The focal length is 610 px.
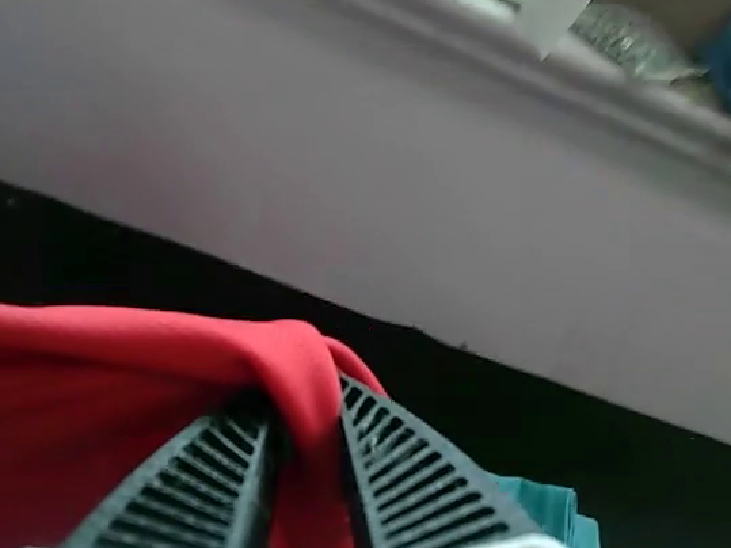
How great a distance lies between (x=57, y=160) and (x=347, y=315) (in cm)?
28.3

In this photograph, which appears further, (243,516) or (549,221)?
(549,221)

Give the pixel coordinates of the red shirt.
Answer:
(64,436)

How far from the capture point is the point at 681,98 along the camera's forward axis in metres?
0.410

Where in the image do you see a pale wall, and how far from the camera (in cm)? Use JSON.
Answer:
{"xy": [322, 139], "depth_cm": 46.6}

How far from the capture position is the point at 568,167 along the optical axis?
454 mm

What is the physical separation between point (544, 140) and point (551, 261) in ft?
0.370

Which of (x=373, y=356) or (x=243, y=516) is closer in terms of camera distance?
(x=243, y=516)

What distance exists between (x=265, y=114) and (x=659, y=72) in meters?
0.268

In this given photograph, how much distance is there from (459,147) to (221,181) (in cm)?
19.3

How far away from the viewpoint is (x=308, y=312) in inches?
21.71

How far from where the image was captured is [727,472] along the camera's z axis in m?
0.675

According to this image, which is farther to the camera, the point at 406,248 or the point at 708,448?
the point at 708,448

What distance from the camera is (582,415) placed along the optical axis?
0.632 metres

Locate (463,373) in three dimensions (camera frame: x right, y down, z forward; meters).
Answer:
(0.092, 0.094, 0.585)

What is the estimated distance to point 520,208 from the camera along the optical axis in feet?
1.588

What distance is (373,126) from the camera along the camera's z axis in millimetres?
454

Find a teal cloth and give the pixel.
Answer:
(551,510)

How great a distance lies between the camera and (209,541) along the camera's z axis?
0.084m

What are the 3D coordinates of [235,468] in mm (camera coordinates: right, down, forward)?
(-21, 32, 100)
